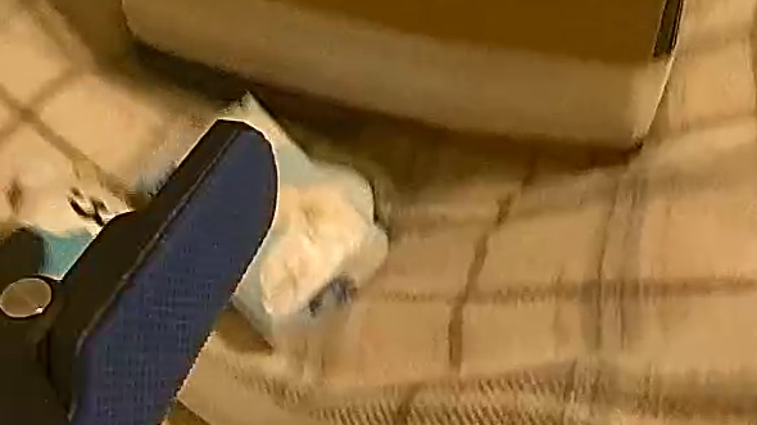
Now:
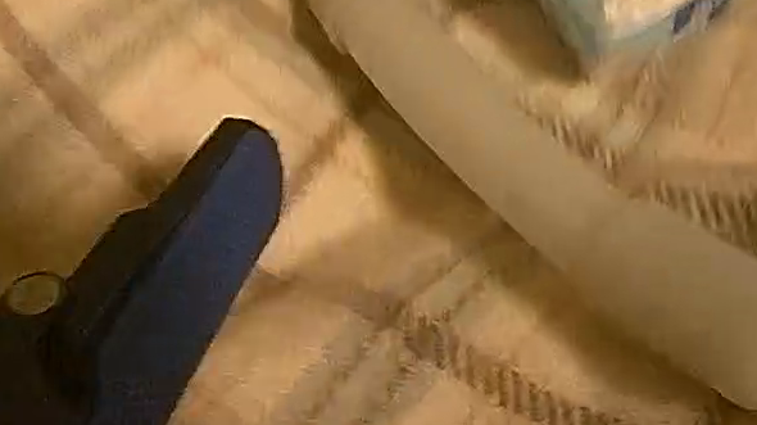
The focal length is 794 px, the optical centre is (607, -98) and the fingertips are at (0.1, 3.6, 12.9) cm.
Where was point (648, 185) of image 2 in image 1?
[317, 409]
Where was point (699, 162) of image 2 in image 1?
[351, 390]
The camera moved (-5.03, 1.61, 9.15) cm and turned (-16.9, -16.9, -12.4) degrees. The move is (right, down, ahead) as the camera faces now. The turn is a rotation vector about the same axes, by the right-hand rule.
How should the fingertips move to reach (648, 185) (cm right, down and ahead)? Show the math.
Same point in image 1: (317, 409)
Lens distortion: too large to triangulate
Depth ≈ 13.6 cm
Right of the camera ≈ 0.7 cm
Down from the camera ≈ 5.1 cm
From the fingertips = (right, down, depth) − fingertips = (0.7, 5.1, 13.6) − (0.1, 3.6, 12.9) = (0.6, 1.5, 0.7) cm
Is that point where the fingertips would close? maybe
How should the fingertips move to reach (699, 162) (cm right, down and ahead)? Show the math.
Same point in image 1: (351, 390)
Lens distortion: too large to triangulate
Depth ≈ 14.1 cm
Right of the camera ≈ 1.7 cm
Down from the camera ≈ 4.8 cm
From the fingertips = (right, down, depth) − fingertips = (1.7, 4.8, 14.1) − (0.1, 3.6, 12.9) = (1.6, 1.2, 1.2) cm
Is that point where the fingertips would close? maybe
